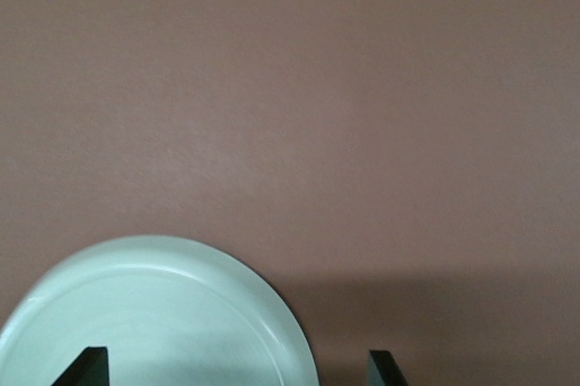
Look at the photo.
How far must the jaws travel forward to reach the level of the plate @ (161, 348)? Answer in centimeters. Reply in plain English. The gripper's remaining advance to be level with the plate @ (161, 348) is 5.4 cm.
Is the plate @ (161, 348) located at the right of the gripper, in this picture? no
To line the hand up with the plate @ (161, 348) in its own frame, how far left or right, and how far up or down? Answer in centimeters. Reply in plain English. The alignment correction needed for the plate @ (161, 348) in the end effector's frame is 4.3 cm left and 2.1 cm down.
